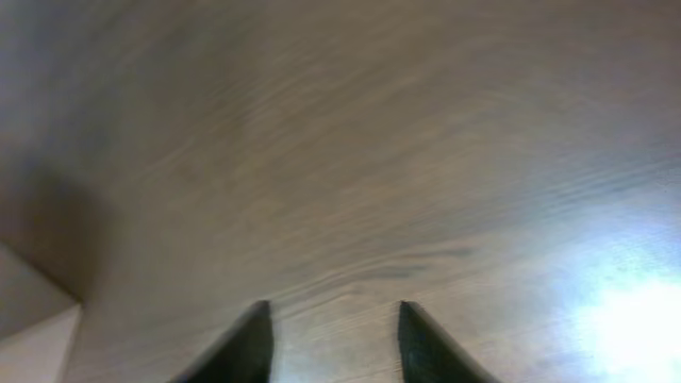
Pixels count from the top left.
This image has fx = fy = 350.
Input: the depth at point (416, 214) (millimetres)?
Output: 270 millimetres
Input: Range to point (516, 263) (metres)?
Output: 0.254 metres
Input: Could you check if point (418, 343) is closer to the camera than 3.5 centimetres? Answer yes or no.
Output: no
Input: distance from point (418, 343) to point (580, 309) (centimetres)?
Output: 24.6 centimetres
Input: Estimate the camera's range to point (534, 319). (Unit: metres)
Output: 0.257 metres
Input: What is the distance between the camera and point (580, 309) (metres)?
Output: 0.247 metres
